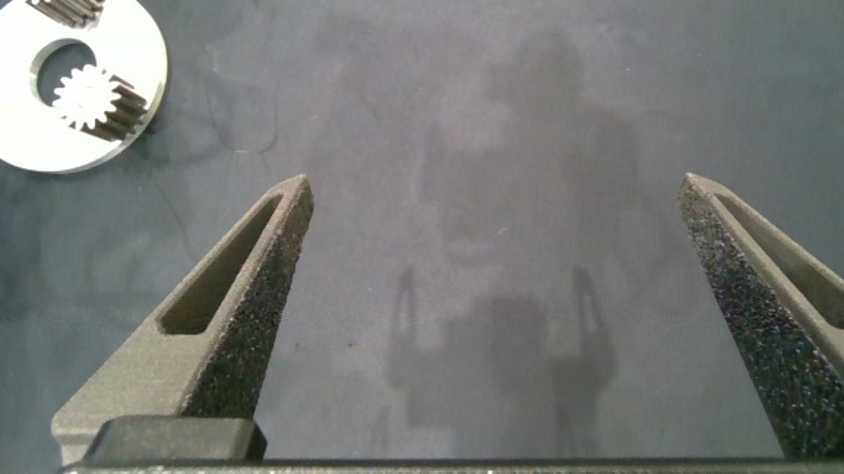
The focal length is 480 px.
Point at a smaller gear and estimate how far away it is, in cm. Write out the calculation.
Pixel: (98, 103)
Edges: (84, 130), (114, 76)
Apparent span = √((114 - 84)² + (130 - 76)²) = 62 px
True span ≈ 3.7 cm
Distance from the camera = focal length × true span / apparent span = 480 × 3.7 / 62 = 28.6 cm
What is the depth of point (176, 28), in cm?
33.7
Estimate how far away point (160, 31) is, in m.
0.337
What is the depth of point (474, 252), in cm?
29.5
